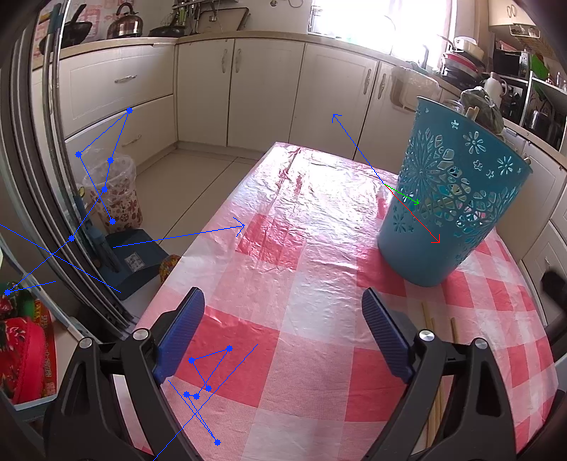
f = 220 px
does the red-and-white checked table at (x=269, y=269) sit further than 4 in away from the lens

yes

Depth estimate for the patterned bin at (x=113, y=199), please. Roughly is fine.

about 23 in

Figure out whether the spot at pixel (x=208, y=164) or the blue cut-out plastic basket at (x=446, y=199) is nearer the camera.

the blue cut-out plastic basket at (x=446, y=199)

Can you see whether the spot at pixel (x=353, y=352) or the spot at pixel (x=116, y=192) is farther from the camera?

the spot at pixel (x=116, y=192)

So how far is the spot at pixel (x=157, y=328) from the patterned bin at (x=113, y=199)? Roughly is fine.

about 29 in

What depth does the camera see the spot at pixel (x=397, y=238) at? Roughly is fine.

about 7 in

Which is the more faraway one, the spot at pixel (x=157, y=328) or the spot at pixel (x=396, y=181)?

the spot at pixel (x=396, y=181)

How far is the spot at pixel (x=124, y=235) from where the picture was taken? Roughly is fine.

about 27 in

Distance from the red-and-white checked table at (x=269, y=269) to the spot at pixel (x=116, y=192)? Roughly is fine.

about 28 in

